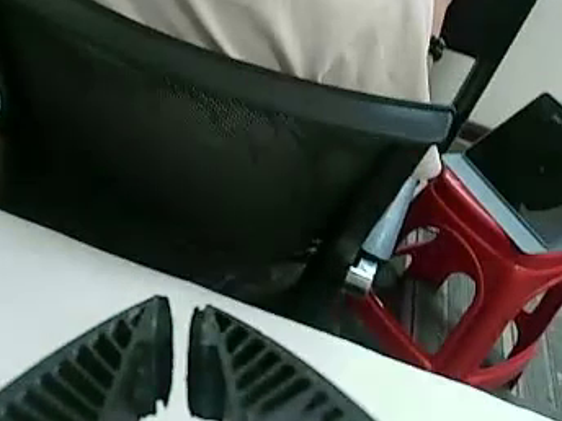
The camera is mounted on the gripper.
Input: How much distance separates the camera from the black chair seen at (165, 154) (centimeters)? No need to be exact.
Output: Close to 68 cm.
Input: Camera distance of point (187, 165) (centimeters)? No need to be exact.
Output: Around 69 cm.
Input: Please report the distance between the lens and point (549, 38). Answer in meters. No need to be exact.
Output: Point (549, 38) sits about 2.22 m away.
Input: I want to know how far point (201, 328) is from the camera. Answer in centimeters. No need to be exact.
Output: The depth is 13 cm.
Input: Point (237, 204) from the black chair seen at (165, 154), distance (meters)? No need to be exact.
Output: Close to 0.09 m.
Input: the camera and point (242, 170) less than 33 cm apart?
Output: no
